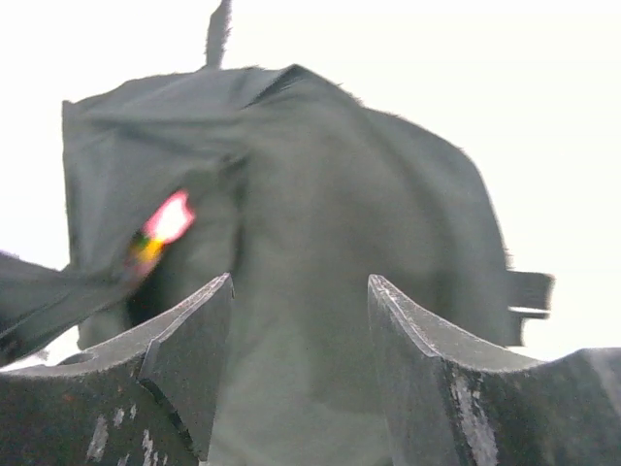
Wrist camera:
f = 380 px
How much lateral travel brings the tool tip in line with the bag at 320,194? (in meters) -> From here, 0.011 meters right.
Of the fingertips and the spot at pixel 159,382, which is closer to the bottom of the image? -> The spot at pixel 159,382 is nearer the bottom of the image than the fingertips.
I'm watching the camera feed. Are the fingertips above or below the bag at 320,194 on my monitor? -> In the picture, the fingertips are below the bag at 320,194.
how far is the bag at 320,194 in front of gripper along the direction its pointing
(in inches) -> Roughly 4.4 inches.
